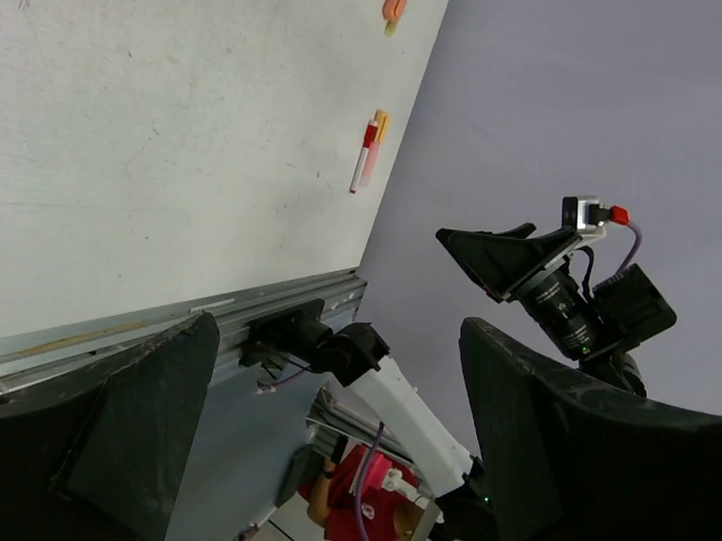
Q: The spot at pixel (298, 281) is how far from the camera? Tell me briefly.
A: 66.1 centimetres.
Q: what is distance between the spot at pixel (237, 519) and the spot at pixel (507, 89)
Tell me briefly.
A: ~93.3 centimetres
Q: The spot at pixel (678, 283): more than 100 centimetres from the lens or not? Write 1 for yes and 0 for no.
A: 0
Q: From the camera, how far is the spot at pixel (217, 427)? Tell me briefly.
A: 61.7 centimetres or so.
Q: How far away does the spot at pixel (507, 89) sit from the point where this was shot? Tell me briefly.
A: About 78.3 centimetres.
